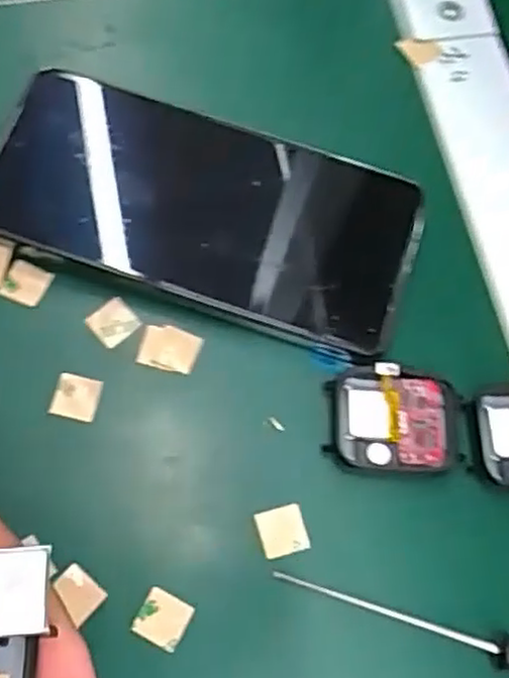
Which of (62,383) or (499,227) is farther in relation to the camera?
(499,227)

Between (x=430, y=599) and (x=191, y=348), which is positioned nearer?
(x=430, y=599)

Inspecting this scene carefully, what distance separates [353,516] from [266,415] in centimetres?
4.6

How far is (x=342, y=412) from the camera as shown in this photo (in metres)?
0.26

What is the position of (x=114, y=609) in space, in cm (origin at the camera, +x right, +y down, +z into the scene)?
(-4.6, 8.8, 23.2)

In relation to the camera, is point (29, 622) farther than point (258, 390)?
No

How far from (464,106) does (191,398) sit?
0.610 ft

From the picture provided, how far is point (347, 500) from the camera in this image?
24.9 centimetres

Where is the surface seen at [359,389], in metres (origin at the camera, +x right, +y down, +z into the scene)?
(0.037, 0.018, 0.258)

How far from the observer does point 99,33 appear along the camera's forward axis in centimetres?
31.1

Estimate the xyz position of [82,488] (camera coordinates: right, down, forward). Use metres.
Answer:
(-0.059, 0.051, 0.243)

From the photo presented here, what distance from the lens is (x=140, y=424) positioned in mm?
254

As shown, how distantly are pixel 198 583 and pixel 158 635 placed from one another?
0.02 metres

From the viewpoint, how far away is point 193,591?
0.23m

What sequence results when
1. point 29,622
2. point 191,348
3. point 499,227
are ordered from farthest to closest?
1. point 499,227
2. point 191,348
3. point 29,622

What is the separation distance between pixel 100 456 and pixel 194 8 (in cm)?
20.3

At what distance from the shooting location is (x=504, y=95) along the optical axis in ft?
1.09

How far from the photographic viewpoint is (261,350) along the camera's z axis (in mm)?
266

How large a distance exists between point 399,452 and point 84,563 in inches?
4.47

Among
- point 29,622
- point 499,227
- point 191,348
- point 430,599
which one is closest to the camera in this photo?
point 29,622

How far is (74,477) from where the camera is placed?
0.24 m

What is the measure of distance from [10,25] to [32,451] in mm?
185

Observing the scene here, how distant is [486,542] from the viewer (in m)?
0.25
